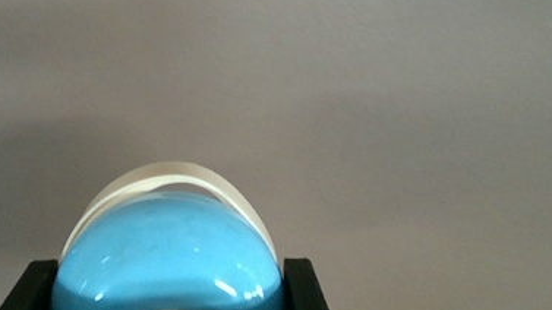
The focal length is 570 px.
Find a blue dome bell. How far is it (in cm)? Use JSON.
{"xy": [166, 258], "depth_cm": 12.7}
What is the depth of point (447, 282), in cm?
29.1
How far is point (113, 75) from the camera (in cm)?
26.6
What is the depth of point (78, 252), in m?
0.133
